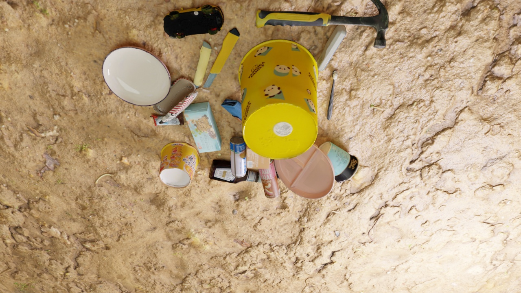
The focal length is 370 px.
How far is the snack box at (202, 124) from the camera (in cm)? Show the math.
Edges: (194, 103), (211, 151)
Actual size across the view ~ 16.4 cm
Size in the image = sqrt((211 - 194)**2 + (151 - 103)**2) = 51 px
Distance = focal length * actual size / size in the image = 370 * 16.4 / 51 = 119.0 cm
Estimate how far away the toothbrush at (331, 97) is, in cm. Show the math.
Edges: (335, 69), (329, 119)
Actual size across the view ~ 15.2 cm
Size in the image = sqrt((335 - 329)**2 + (119 - 69)**2) = 50 px
Distance = focal length * actual size / size in the image = 370 * 15.2 / 50 = 112.5 cm
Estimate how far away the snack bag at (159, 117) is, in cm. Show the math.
Edges: (153, 119), (183, 118)
Actual size across the view ~ 9.6 cm
Size in the image = sqrt((183 - 153)**2 + (119 - 118)**2) = 30 px
Distance = focal length * actual size / size in the image = 370 * 9.6 / 30 = 118.4 cm
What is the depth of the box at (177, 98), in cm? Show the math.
Edges: (192, 82), (155, 124)
Actual size across the view ~ 16.7 cm
Size in the image = sqrt((192 - 155)**2 + (124 - 82)**2) = 56 px
Distance = focal length * actual size / size in the image = 370 * 16.7 / 56 = 110.3 cm
